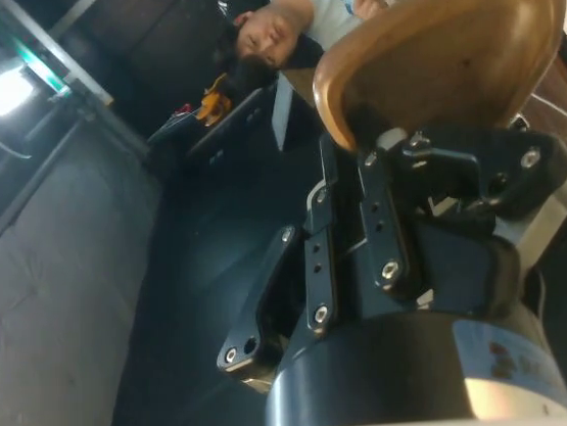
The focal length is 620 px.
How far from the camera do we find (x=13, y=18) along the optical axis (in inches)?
172.83

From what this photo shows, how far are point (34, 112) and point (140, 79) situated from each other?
3.722 ft

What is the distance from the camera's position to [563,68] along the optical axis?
86.3 cm

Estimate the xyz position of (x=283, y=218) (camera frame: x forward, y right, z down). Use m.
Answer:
(3.124, 0.000, 0.026)

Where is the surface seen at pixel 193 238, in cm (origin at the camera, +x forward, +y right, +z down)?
(377.3, -54.8, 15.6)

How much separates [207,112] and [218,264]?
31.15 inches

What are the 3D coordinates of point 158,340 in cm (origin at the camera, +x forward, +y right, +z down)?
(302.7, -60.9, 62.4)

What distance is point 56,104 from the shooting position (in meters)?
4.534

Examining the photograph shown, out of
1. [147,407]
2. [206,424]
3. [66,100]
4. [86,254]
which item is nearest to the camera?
[206,424]

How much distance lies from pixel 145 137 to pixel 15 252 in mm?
2559

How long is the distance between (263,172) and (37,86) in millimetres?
1870

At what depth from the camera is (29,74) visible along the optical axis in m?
4.468

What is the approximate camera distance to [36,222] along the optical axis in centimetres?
322.2

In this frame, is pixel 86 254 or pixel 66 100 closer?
pixel 86 254

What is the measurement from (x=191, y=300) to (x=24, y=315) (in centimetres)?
80.1

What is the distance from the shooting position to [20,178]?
11.319 ft

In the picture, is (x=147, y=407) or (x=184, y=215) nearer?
(x=147, y=407)

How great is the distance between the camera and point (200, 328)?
2.831m

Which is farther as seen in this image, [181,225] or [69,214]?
[181,225]

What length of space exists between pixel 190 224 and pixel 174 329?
113.7 centimetres

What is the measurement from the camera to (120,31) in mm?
4933

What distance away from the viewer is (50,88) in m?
4.565

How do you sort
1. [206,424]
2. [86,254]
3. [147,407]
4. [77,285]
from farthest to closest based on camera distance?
[86,254] → [77,285] → [147,407] → [206,424]
